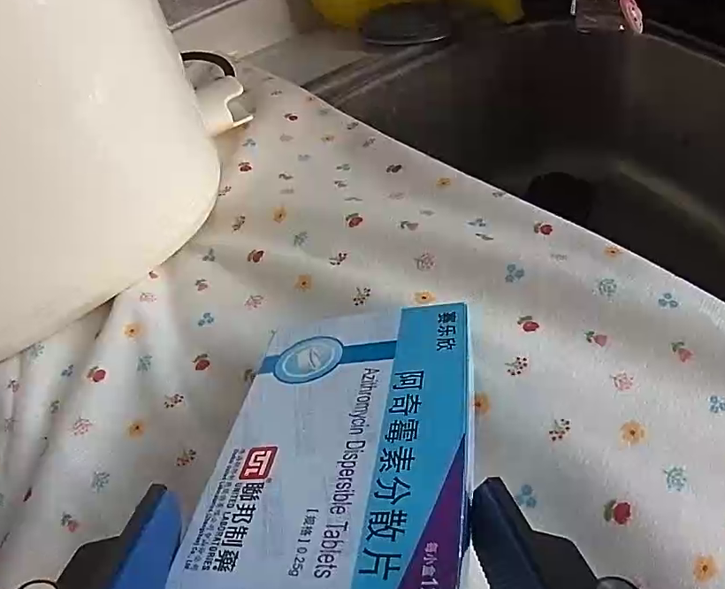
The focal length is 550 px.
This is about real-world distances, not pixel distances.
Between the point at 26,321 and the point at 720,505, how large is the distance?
275 mm

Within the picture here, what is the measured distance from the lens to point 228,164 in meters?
0.287

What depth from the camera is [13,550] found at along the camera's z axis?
0.153 m

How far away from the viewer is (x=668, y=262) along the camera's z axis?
0.414 meters

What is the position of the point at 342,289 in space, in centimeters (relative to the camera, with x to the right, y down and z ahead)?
(-0.8, -0.2, 21.2)

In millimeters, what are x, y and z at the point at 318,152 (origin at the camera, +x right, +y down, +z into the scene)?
(-23, -79, 296)

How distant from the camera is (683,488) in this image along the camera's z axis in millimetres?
132

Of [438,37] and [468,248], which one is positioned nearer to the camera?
[468,248]

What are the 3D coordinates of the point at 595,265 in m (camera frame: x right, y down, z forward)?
(0.089, -0.012, 0.195)

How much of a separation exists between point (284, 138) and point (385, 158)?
6.5cm

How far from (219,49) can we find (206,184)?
246 millimetres

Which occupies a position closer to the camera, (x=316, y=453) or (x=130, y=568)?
(x=130, y=568)

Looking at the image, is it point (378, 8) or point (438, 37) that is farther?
point (378, 8)

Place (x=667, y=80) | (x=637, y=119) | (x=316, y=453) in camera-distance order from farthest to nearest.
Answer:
(x=637, y=119), (x=667, y=80), (x=316, y=453)

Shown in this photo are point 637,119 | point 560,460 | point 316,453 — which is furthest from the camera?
point 637,119

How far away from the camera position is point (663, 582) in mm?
117

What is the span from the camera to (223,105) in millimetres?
291

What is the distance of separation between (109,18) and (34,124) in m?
0.051

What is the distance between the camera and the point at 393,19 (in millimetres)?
415

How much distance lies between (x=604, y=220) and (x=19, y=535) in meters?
0.468

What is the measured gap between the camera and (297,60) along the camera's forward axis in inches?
16.05

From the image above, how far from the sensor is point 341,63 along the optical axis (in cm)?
38.7

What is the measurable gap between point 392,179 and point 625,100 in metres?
0.286
